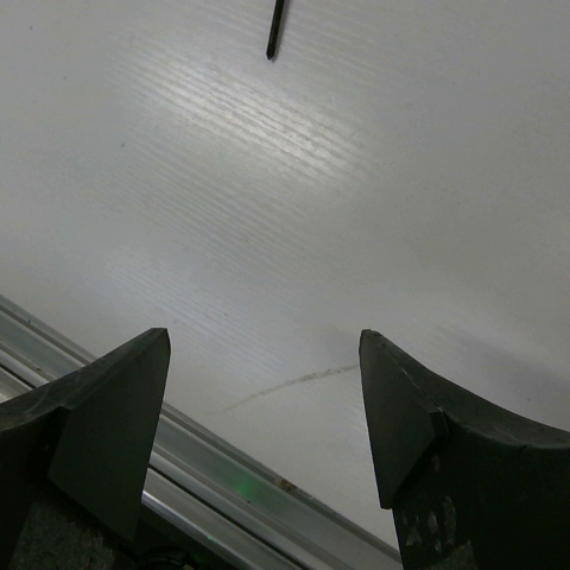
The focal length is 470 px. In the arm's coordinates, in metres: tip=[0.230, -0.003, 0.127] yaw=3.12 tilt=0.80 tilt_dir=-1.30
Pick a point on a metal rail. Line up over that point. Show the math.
Metal rail: at (202, 483)
Where the gripper would land: (330, 294)
Error right in the image ≈ -0.089 m
Error up in the image ≈ -0.134 m
Image right, in the arm's axes = (cos(yaw), sin(yaw)) = (cos(3.12), sin(3.12)) = (-1.000, 0.022)
Image up, in the arm's axes = (-sin(yaw), cos(yaw)) = (-0.022, -1.000)
Move = error right * image right + error up * image up = -0.089 * (-1.000, 0.022) + (-0.134) * (-0.022, -1.000) = (0.092, 0.132) m
New position = tip + move = (0.230, -0.003) + (0.092, 0.132) = (0.322, 0.129) m
Distance to move = sqrt(0.092^2 + 0.132^2) = 0.161 m
Lined up to begin with (within 0.02 m)? 0.161 >= 0.02, so no
